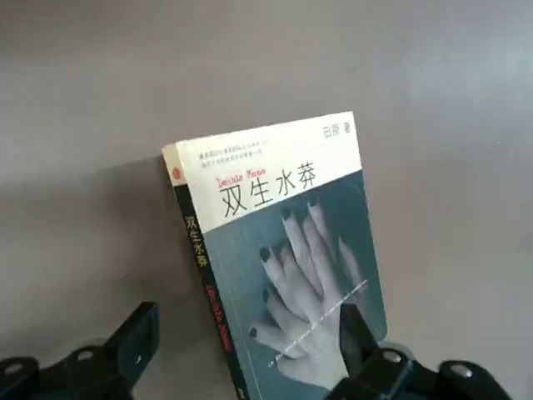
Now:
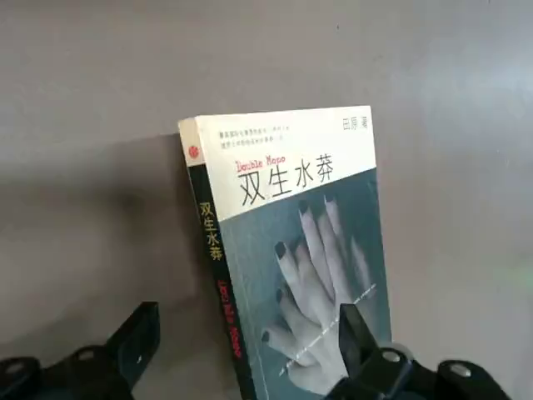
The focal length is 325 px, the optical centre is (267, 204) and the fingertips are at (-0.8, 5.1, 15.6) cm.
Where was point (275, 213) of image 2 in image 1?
[258, 221]
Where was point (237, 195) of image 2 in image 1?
[220, 208]
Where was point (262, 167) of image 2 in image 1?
[243, 181]
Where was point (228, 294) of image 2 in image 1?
[215, 296]
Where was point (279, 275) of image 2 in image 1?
[264, 277]
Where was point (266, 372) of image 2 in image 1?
[255, 365]
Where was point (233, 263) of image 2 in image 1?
[218, 269]
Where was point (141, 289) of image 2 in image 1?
[139, 288]
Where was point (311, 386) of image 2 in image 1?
[302, 376]
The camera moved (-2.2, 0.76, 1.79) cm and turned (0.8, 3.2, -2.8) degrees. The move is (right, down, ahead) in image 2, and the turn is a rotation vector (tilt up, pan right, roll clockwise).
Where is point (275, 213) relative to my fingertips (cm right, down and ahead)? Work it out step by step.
Match in image 1: (258, 221)
Lens distortion: small
With the camera's turn undone = (258, 221) rotated by (-0.8, -3.2, 2.8) degrees = (239, 225)
Shift in x = 239 - 275 = -36 px
Pixels from centre = 239 - 267 = -28 px
Depth = (focal length · move right - pixels from centre · move ahead) / shift = (325 · (-2.2) - (-28) · 1.79) / (-36) = (-715 - (-50.12)) / (-36) = -664.88 / (-36) = 18.5 cm
Right of the camera = (x - centre x) · depth / focal length = (275 - 267) · 18.5 / 325 = 0.5 cm
Down from the camera = (y - centre y) · depth / focal length = (213 - 204) · 18.5 / 325 = 0.5 cm
From the fingertips = (right, down, depth) - fingertips = (0.5, 0.5, 18.5) - (-0.8, 5.1, 15.6) = (1.3, -4.6, 2.9) cm
Is that point where the fingertips would close? no
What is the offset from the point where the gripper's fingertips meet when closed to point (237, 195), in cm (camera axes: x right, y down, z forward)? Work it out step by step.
Match in image 1: (220, 208)
Lens distortion: small
With the camera's turn undone = (220, 208) rotated by (-0.8, -3.2, 2.8) degrees = (201, 210)
Shift in x = 201 - 237 = -36 px
Pixels from centre = 201 - 267 = -66 px
Depth = (focal length · move right - pixels from centre · move ahead) / shift = (325 · (-2.2) - (-66) · 1.79) / (-36) = (-715 - (-118.14)) / (-36) = -596.86 / (-36) = 16.6 cm
Right of the camera = (x - centre x) · depth / focal length = (237 - 267) · 16.6 / 325 = -1.5 cm
Down from the camera = (y - centre y) · depth / focal length = (195 - 204) · 16.6 / 325 = -0.5 cm
From the fingertips = (right, down, depth) - fingertips = (-1.5, -0.5, 16.6) - (-0.8, 5.1, 15.6) = (-0.7, -5.6, 1.0) cm
Is that point where the fingertips would close? no
